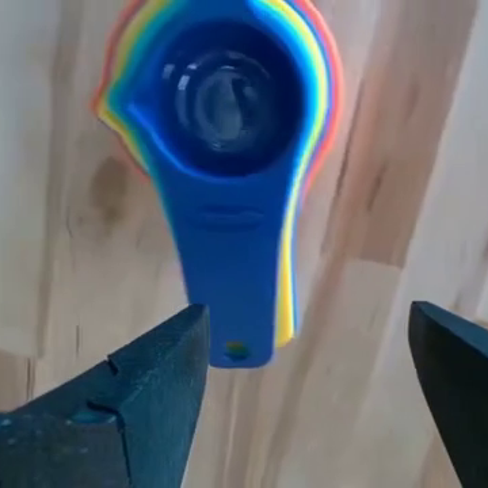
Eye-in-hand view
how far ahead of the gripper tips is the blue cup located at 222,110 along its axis 6.1 cm
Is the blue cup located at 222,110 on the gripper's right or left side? left
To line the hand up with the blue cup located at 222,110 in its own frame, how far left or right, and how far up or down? 2.7 cm left, 4.6 cm up
